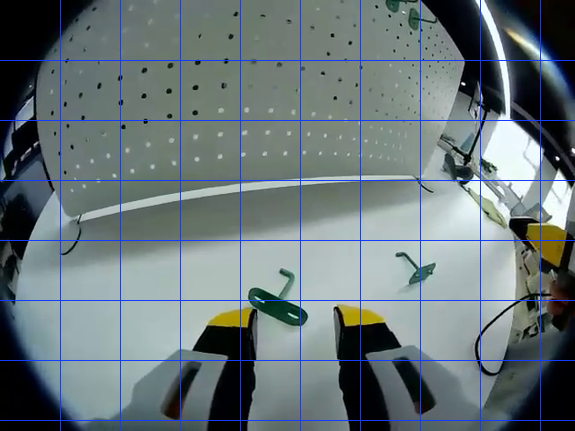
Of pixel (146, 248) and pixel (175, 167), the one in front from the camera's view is pixel (146, 248).
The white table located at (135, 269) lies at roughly 12.4 centimetres from the camera.
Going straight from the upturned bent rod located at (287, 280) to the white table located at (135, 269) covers 14.2 centimetres.
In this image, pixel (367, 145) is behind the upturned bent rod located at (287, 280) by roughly 10.6 centimetres.
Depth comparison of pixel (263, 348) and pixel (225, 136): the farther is pixel (225, 136).
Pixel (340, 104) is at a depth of 19.6 centimetres.
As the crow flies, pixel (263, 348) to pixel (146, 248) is 13.9 centimetres.
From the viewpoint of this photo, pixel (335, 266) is 17.3 centimetres away.
